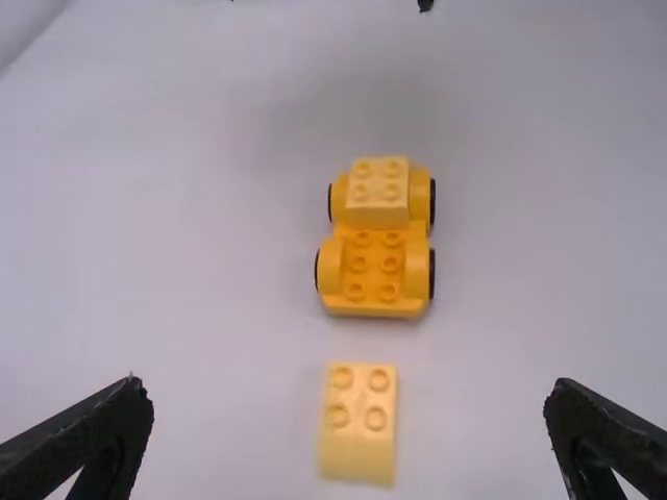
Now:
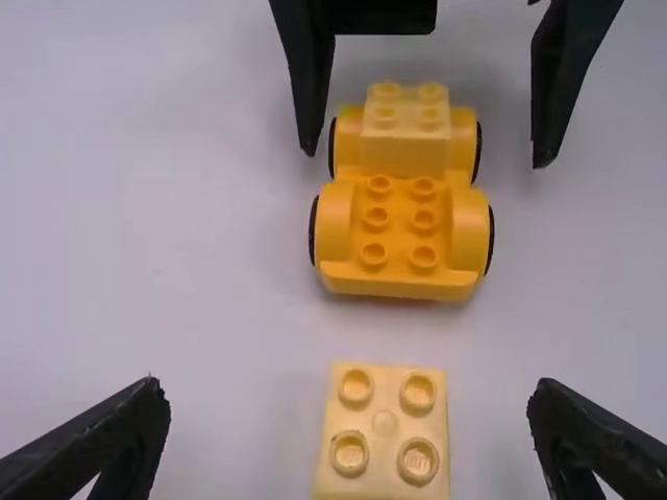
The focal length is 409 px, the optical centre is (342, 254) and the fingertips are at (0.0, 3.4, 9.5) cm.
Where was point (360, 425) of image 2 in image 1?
[344, 399]
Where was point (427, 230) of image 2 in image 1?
[391, 271]
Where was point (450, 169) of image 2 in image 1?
[412, 220]
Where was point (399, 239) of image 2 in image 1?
[372, 279]
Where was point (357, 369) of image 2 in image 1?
[343, 366]
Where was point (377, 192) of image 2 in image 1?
[360, 243]
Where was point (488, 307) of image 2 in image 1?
[438, 322]
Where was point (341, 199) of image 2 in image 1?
[334, 252]
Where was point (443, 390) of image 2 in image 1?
[394, 377]
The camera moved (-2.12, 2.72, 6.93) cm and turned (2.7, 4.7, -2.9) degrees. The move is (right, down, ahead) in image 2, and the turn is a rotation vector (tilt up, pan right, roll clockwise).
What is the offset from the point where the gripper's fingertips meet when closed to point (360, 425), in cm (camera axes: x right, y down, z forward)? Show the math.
Match in image 1: (344, 399)
Lens distortion: small
With the camera's turn undone = (344, 399) rotated by (-2.7, -4.7, 2.9) degrees = (302, 421)
Disparity in x = 302 - 360 = -58 px
Pixels from centre = 302 - 342 = -40 px
Depth = (focal length × move right - pixels from centre × move ahead) / disparity = (409 × (-2.12) - (-40) × 6.93) / (-58) = (-867.08 - (-277.2)) / (-58) = -589.88 / (-58) = 10.2 cm
Right of the camera = (x - centre x) × depth / focal length = (360 - 342) × 10.2 / 409 = 0.4 cm
Down from the camera = (y - centre y) × depth / focal length = (425 - 254) × 10.2 / 409 = 4.3 cm
Offset = (right, down, depth) - fingertips = (0.4, 4.3, 10.2) - (0.0, 3.4, 9.5) = (0.4, 0.9, 0.7) cm
Between the fingers? maybe
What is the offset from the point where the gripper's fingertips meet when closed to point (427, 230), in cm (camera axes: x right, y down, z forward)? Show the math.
Match in image 1: (391, 271)
Lens distortion: small
With the camera's turn undone = (391, 271) rotated by (-2.7, -4.7, 2.9) degrees = (356, 292)
Disparity in x = 356 - 427 = -71 px
Pixels from centre = 356 - 342 = 14 px
Depth = (focal length × move right - pixels from centre × move ahead) / disparity = (409 × (-2.12) - 14 × 6.93) / (-71) = (-867.08 - 97.02) / (-71) = -964.1 / (-71) = 13.6 cm
Right of the camera = (x - centre x) × depth / focal length = (427 - 342) × 13.6 / 409 = 2.8 cm
Down from the camera = (y - centre y) × depth / focal length = (230 - 254) × 13.6 / 409 = -0.8 cm
Offset = (right, down, depth) - fingertips = (2.8, -0.8, 13.6) - (0.0, 3.4, 9.5) = (2.8, -4.2, 4.1) cm
Between the fingers? no
